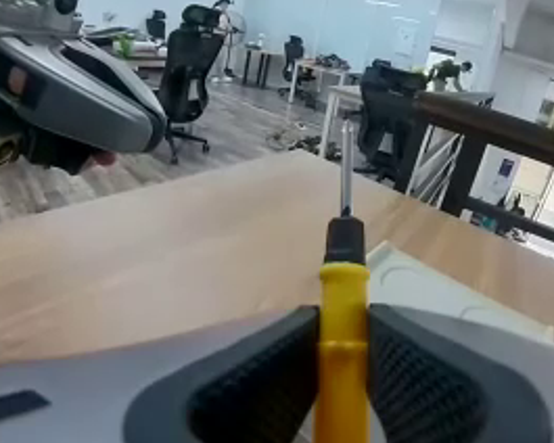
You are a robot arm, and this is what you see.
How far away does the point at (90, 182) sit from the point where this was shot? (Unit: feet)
6.7 feet
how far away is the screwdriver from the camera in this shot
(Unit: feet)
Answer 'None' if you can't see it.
0.4 feet
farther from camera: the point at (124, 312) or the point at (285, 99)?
the point at (285, 99)
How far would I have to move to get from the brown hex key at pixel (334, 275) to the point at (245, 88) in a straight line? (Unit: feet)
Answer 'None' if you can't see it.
None
